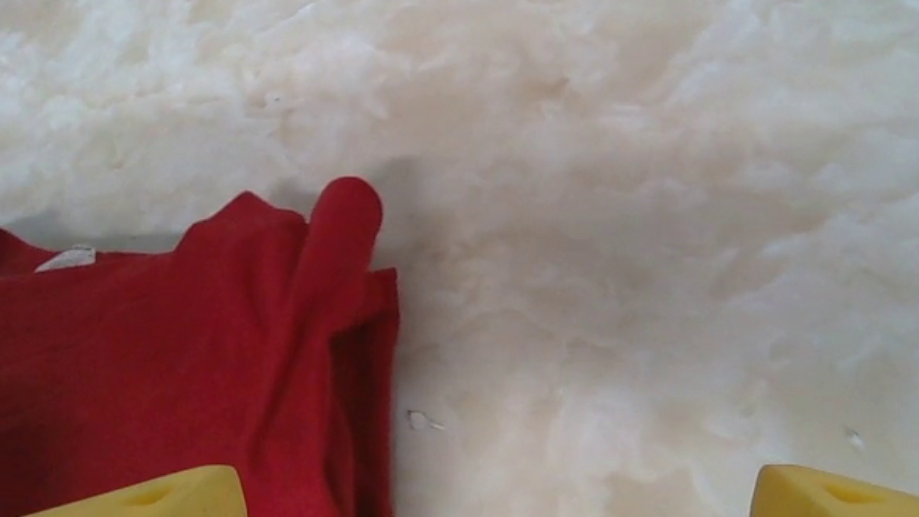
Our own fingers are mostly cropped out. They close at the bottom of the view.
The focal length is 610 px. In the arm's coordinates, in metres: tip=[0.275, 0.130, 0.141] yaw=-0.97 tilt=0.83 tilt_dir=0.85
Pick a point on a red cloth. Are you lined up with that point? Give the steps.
Red cloth: at (238, 349)
Spot straight below the gripper: (595, 490)
Offset right in the picture ≈ -0.105 m
Offset up in the picture ≈ 0.044 m
Picture right, in the arm's axes = (cos(yaw), sin(yaw)) = (cos(-0.97), sin(-0.97)) = (0.565, -0.825)
Picture up, in the arm's axes = (-sin(yaw), cos(yaw)) = (0.825, 0.565)
Move = offset right × picture right + offset up × picture up = -0.105 × (0.565, -0.825) + 0.044 × (0.825, 0.565) = (-0.023, 0.111) m
New position = tip + move = (0.275, 0.130) + (-0.023, 0.111) = (0.252, 0.241) m
Length of the move = √((-0.023)² + 0.111²) = 0.113 m
Lined up (within 0.02 m)? 0.113 ≥ 0.02, so no
